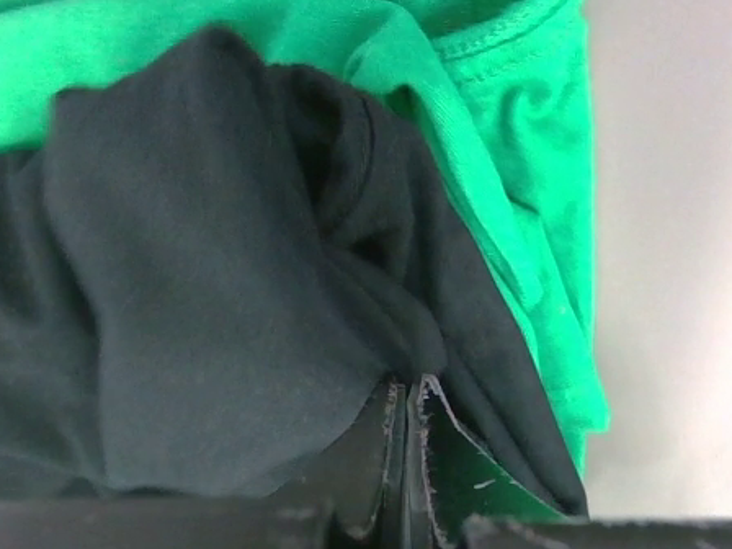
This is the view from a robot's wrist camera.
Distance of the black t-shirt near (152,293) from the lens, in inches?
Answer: 6.5 in
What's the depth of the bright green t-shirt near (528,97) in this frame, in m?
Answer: 0.148 m
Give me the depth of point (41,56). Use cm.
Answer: 17.1 cm
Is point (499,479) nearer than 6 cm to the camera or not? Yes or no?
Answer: No
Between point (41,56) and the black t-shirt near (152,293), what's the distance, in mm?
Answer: 68 mm
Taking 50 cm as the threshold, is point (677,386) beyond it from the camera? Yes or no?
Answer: No
